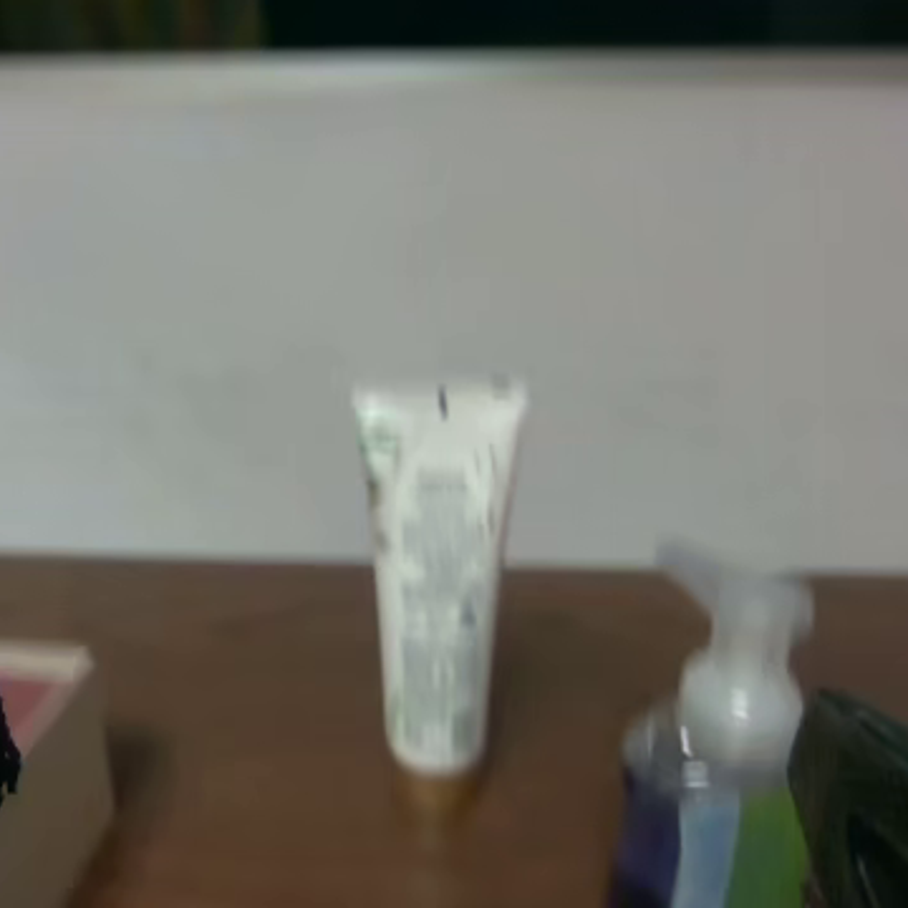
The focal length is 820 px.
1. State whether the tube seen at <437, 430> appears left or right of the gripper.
Right.
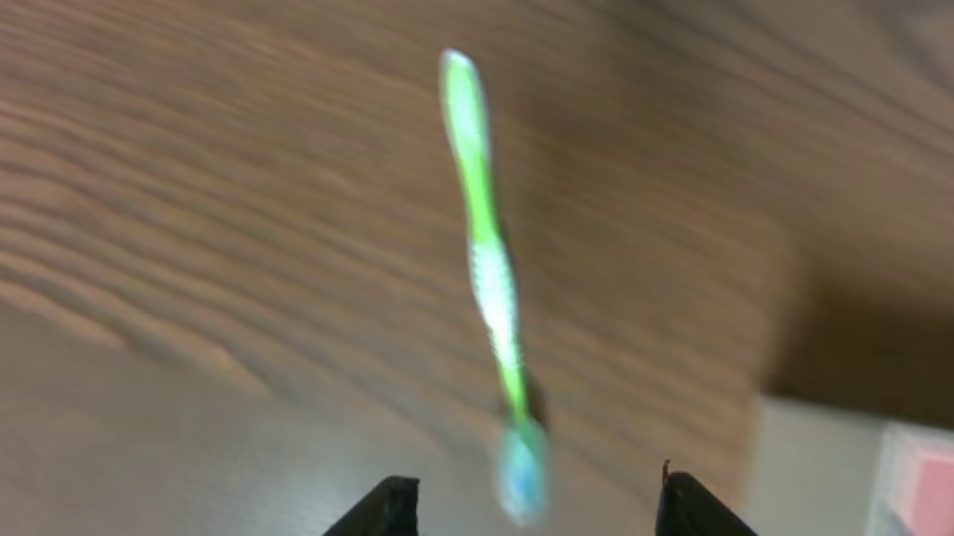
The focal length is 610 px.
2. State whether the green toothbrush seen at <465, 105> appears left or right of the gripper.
Left.
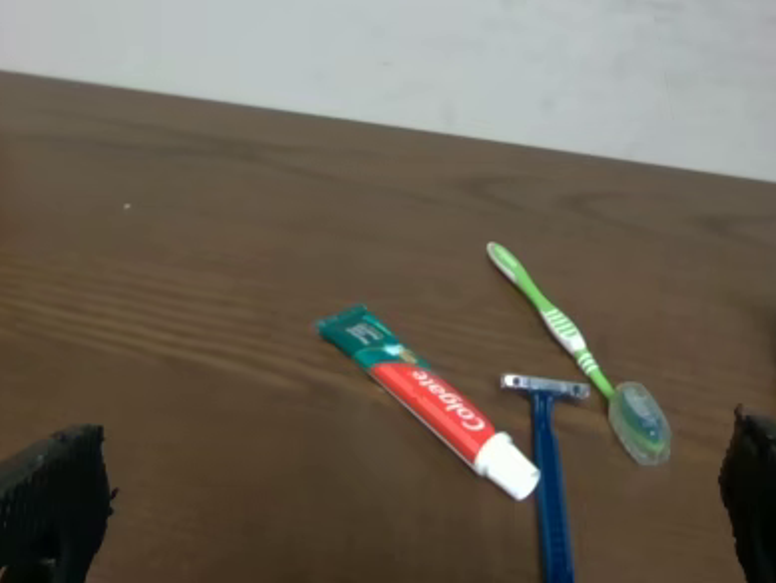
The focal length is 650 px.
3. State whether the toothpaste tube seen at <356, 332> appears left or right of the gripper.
Left.
